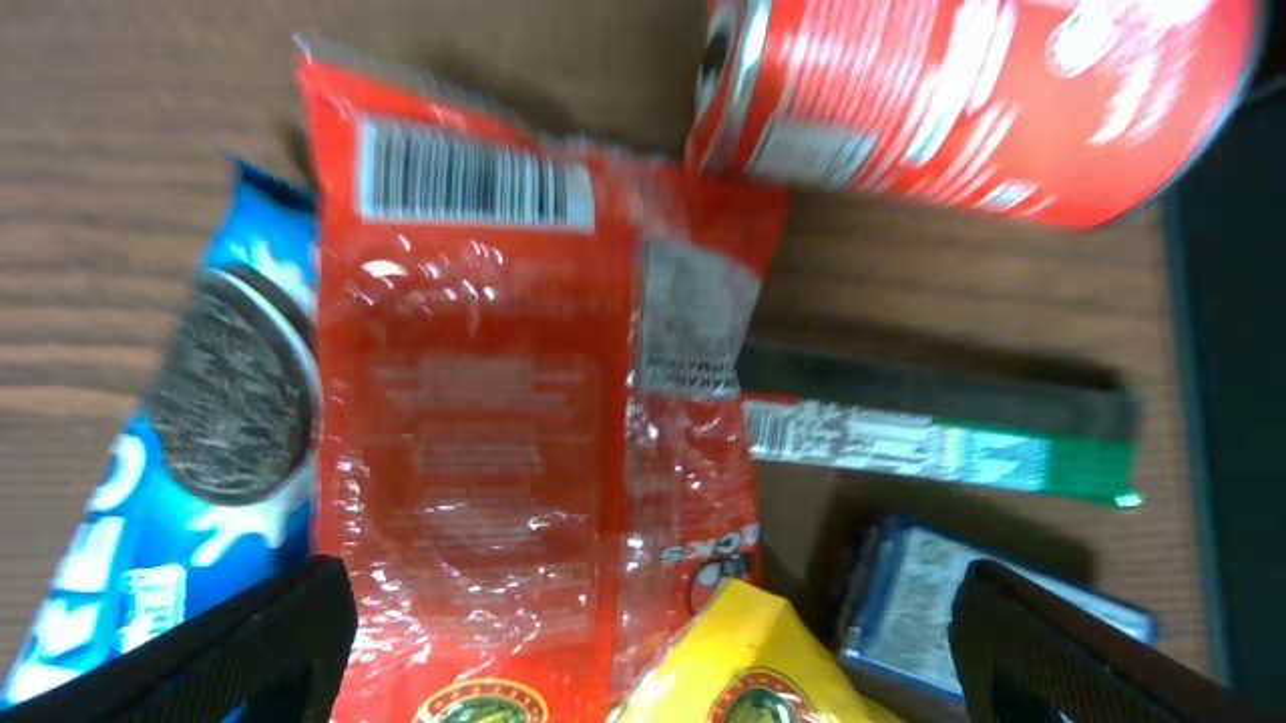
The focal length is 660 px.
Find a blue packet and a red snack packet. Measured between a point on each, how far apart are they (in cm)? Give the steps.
Blue packet: pixel (197, 511), depth ≈ 13.1 cm
Red snack packet: pixel (547, 264), depth ≈ 12.6 cm
Offset across the image ≈ 8.7 cm
Depth offset = 13.1 − 12.6 = 0.5 cm
Straight-line distance = √(offset across the image² + depth offset²) = √(8.7² + 0.5²) = 8.7 cm
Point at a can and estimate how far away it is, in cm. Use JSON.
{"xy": [1019, 109], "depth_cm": 12.9}
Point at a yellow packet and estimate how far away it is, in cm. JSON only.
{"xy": [748, 671], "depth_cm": 15.3}
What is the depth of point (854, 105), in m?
0.128
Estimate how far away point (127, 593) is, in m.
0.128
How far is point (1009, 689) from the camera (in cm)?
8.1
